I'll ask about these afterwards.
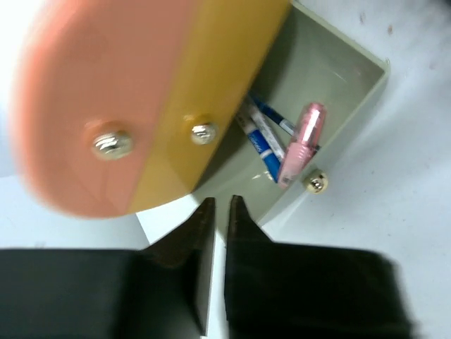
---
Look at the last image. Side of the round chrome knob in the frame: left.
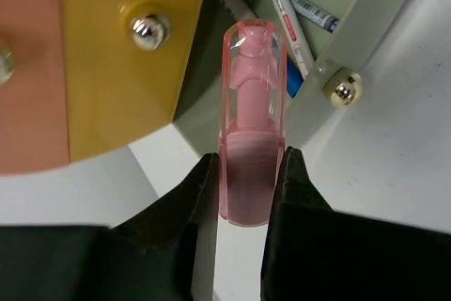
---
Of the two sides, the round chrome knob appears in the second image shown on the right.
